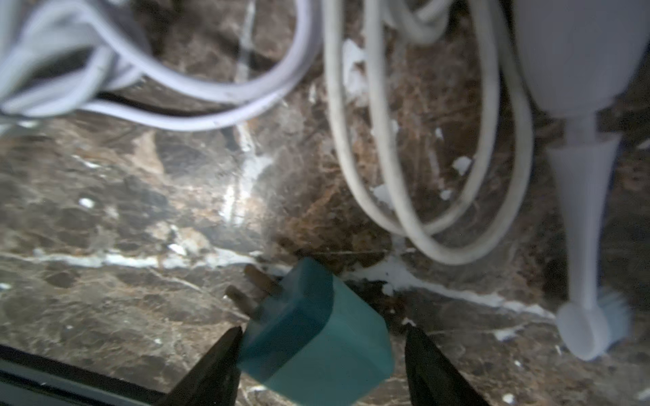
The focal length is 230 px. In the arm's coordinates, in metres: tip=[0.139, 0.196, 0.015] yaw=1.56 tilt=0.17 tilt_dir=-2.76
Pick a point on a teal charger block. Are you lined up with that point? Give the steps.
Teal charger block: pixel (317, 353)
Where the gripper would land: (323, 338)
Error right in the picture ~ -0.001 m
Error up in the picture ~ 0.012 m, after correcting for the viewing angle (in raw pixels, the point is below the landing spot)
Picture right, in the arm's axes = (cos(yaw), sin(yaw)) = (cos(1.56), sin(1.56)) = (0.011, 1.000)
Picture up, in the arm's axes = (-sin(yaw), cos(yaw)) = (-1.000, 0.011)
Move = error right * picture right + error up * picture up = -0.001 * (0.011, 1.000) + 0.012 * (-1.000, 0.011) = (-0.012, -0.001) m
New position = tip + move = (0.139, 0.196) + (-0.012, -0.001) = (0.127, 0.195) m
Length of the move = sqrt((-0.012)**2 + (-0.001)**2) = 0.012 m
Lined up (within 0.02 m)? 0.012 < 0.02, so yes
